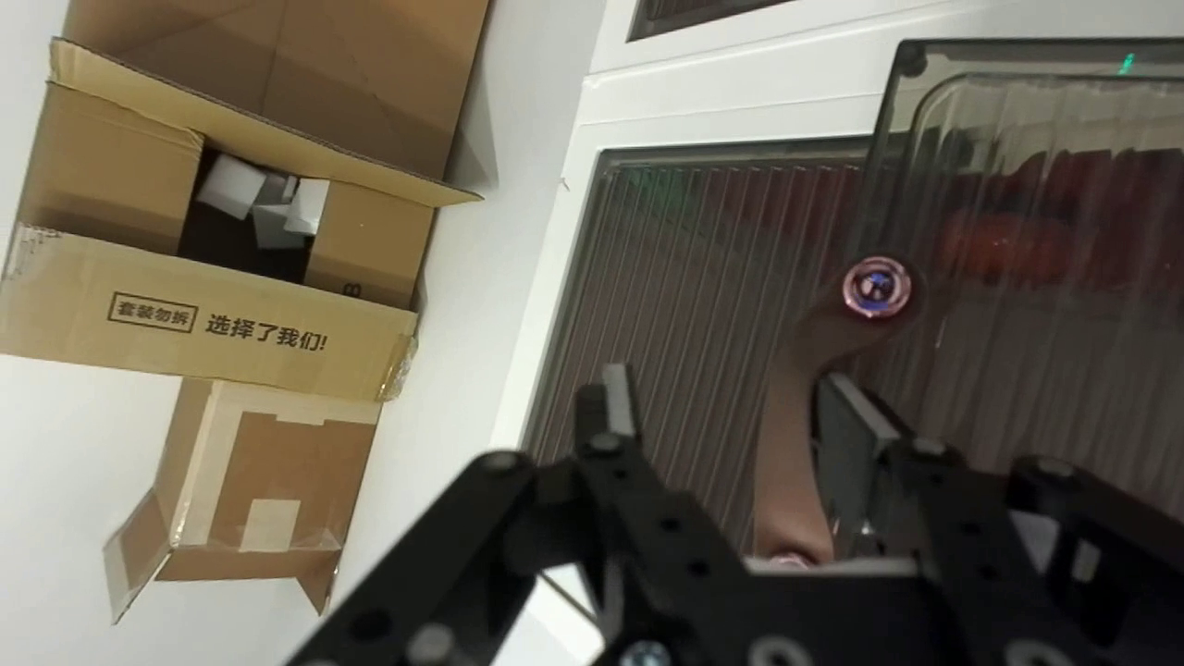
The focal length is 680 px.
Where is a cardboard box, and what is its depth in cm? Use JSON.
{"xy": [240, 516], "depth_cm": 105.4}
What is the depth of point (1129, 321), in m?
0.172
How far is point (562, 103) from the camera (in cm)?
91.6
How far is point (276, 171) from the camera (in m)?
1.092
